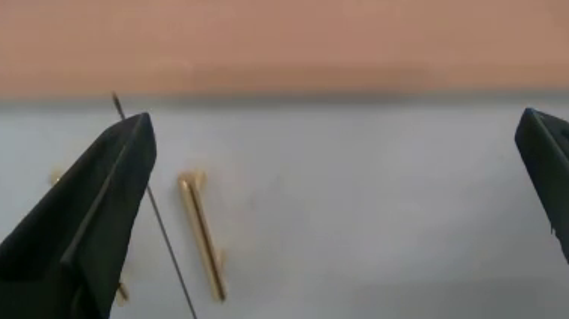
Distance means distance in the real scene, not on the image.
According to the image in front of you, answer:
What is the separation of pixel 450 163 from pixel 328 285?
15.3 cm

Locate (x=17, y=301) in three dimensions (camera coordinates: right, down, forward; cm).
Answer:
(-4.1, 2.2, 7.7)

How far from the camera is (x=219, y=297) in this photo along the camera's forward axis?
390 millimetres

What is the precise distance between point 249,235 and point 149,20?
15.6 centimetres

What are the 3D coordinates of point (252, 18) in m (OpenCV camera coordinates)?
(-0.018, -0.079, 0.278)

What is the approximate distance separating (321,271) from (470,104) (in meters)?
0.179

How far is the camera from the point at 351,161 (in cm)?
28.8

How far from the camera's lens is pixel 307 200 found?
1.038ft

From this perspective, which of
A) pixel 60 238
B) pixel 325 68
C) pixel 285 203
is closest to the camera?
pixel 60 238

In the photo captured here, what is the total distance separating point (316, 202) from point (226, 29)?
122mm

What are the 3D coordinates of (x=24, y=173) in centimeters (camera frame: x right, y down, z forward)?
(-16.1, 0.9, 31.0)

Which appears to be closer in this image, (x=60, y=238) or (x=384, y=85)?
(x=60, y=238)

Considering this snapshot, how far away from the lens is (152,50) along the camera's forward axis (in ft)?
0.850

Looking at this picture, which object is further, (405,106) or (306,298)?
(306,298)

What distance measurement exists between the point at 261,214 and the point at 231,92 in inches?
3.98

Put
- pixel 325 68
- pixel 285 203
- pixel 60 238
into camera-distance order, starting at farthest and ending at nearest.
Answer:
pixel 285 203, pixel 325 68, pixel 60 238

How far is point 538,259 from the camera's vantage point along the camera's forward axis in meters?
0.351

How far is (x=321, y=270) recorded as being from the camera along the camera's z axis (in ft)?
1.222

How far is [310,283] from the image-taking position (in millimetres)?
385

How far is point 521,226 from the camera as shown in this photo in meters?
0.326

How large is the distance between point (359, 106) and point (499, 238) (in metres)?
0.157

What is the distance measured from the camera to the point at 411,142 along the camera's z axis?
0.274m
